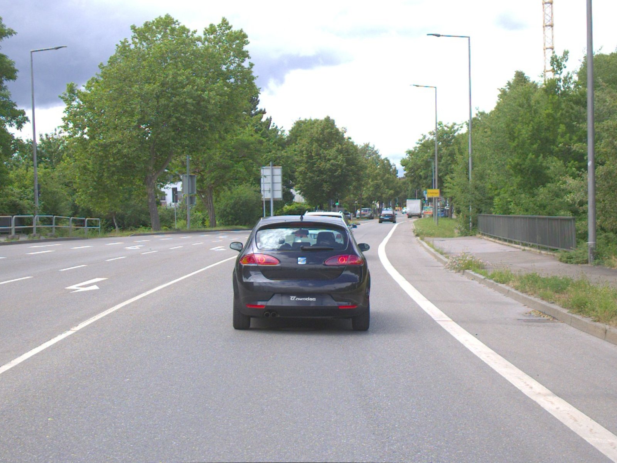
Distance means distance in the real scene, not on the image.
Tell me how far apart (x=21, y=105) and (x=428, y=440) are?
58.6 metres

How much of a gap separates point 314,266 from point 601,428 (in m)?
6.66

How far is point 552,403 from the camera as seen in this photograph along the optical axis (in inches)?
405

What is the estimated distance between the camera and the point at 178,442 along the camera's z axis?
27.6 feet

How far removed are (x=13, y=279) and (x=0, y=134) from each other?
33456mm

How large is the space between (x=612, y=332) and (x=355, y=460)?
8722 mm

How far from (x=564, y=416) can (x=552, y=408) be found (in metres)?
0.36

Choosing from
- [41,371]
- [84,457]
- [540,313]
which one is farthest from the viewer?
[540,313]

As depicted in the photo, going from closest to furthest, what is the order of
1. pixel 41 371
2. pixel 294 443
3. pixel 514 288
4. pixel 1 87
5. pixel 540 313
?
pixel 294 443, pixel 41 371, pixel 540 313, pixel 514 288, pixel 1 87

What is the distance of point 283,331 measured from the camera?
52.5 ft

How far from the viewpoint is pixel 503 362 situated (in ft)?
43.0

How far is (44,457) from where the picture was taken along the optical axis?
25.8ft

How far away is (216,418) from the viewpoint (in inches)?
372

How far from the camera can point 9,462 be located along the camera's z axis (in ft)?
25.4

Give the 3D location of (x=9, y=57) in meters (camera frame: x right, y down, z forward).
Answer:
(-13.99, -8.09, 61.65)

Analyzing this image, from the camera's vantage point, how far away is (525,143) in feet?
190

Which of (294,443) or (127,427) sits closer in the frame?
(294,443)

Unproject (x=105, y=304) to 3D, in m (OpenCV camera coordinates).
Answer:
(-3.03, 1.08, 19.72)

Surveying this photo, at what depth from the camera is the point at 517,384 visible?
37.7 feet

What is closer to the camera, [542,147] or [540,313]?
[540,313]

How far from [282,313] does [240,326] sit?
1.15m

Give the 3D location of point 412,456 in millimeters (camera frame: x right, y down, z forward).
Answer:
(636, 1366, 8108)

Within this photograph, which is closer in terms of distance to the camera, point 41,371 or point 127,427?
point 127,427
